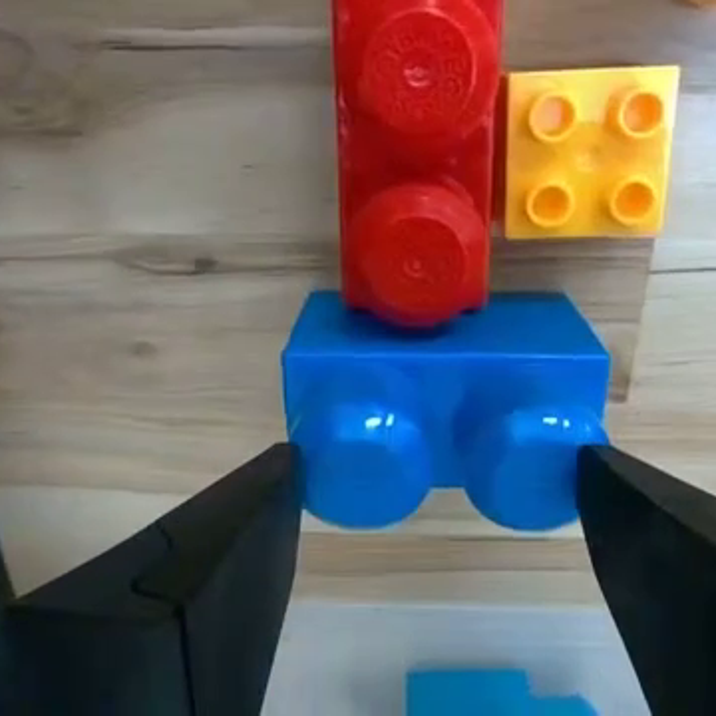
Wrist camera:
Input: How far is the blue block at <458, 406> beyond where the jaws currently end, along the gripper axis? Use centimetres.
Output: 1.2 cm.
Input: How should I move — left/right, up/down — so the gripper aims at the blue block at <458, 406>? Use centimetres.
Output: It needs 0.2 cm right and 0.7 cm up.
